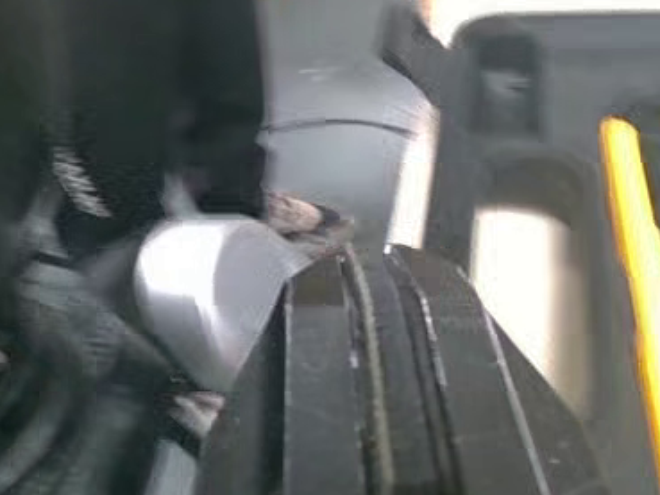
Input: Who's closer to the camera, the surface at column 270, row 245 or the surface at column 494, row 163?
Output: The surface at column 494, row 163
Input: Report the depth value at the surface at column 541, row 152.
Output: 8 inches
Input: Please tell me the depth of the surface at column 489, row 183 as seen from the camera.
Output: 8 inches
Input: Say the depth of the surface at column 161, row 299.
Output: 14 inches
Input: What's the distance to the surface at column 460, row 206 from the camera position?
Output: 7 inches
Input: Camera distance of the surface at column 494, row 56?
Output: 10 inches
